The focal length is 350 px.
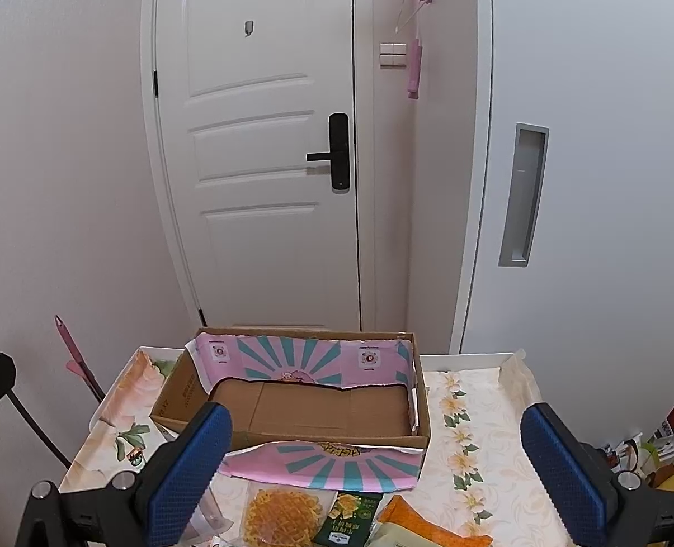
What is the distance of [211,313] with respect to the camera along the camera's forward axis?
4.979 ft

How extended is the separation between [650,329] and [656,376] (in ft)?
0.679

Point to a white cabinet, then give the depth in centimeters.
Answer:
[626,178], 34.6 centimeters

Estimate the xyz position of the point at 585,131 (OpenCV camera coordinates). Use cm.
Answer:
(30.9, -19.5, 32.9)

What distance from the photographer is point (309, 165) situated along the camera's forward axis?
1164 mm

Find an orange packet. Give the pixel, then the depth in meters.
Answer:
[438,532], 0.243 meters

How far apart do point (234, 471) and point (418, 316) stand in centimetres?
75.7

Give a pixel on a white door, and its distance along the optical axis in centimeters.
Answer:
[262, 151], 115.5 centimeters

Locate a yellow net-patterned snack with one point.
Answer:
(282, 521)

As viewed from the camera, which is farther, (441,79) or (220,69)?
(220,69)

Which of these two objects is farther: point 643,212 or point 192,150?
point 192,150

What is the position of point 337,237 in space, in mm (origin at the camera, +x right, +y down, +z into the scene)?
(1, -136, 1285)

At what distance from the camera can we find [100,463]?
361 mm

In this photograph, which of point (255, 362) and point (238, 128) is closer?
point (255, 362)

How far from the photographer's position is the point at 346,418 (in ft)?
1.422

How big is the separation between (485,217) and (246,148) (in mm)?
985

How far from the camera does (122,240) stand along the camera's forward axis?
1056 millimetres

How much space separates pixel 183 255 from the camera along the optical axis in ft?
4.526

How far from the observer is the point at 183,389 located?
405 mm

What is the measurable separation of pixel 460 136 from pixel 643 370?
659 millimetres

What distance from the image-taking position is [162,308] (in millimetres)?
1303
